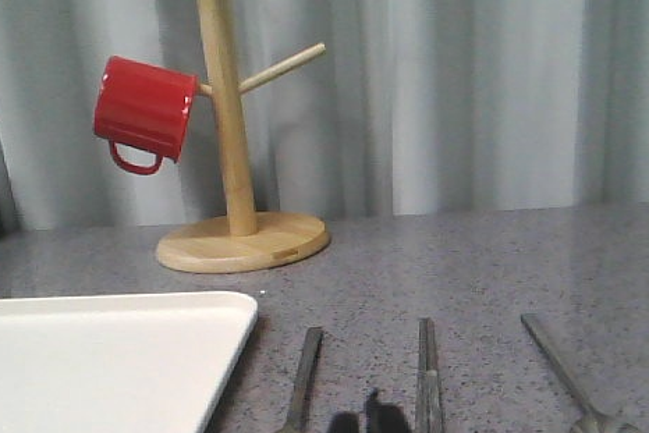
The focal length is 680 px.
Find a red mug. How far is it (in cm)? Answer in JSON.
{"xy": [144, 103], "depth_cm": 51.9}
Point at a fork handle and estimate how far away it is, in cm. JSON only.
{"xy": [295, 419], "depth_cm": 33.0}
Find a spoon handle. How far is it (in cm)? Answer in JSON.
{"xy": [531, 322], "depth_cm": 41.6}
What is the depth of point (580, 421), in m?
0.303
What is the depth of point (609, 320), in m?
0.417
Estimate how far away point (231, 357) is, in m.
0.370
